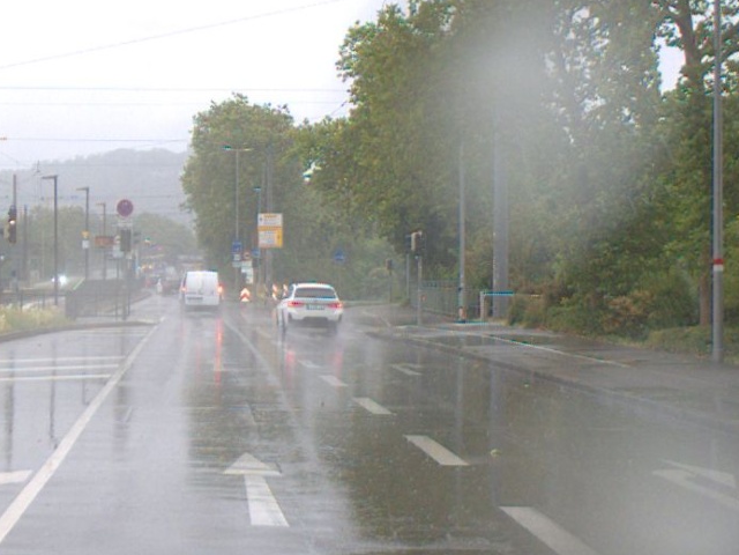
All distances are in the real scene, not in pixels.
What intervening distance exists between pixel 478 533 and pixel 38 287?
160ft

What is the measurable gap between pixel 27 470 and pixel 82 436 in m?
3.17

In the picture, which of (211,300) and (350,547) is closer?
(350,547)

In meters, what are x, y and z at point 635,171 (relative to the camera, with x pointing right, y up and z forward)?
(6.67, 2.52, 47.42)

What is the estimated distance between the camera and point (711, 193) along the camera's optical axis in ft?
121

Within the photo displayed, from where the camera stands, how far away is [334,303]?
5464 cm

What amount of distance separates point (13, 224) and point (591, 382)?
3609 cm

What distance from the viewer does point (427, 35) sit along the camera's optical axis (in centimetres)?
4571

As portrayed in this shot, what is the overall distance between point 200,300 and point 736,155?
4192 cm

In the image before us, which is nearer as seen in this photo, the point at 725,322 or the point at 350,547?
the point at 350,547

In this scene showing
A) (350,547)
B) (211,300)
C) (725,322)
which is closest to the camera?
(350,547)

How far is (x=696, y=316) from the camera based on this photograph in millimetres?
40559

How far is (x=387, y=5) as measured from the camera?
4607cm

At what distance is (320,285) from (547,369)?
24.0m

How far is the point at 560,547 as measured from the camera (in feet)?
36.9

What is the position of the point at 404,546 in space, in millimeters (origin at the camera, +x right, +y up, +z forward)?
(201, -1501, 10950)

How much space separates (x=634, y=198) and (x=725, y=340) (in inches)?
583

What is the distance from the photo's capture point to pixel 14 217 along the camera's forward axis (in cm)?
6050

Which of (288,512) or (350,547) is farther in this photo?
(288,512)

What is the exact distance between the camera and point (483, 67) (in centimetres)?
4879

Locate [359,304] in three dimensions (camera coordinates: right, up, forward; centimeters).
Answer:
(-30, -77, 5446)

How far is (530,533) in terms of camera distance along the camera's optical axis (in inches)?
457

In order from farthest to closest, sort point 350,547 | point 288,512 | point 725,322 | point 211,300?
point 211,300
point 725,322
point 288,512
point 350,547
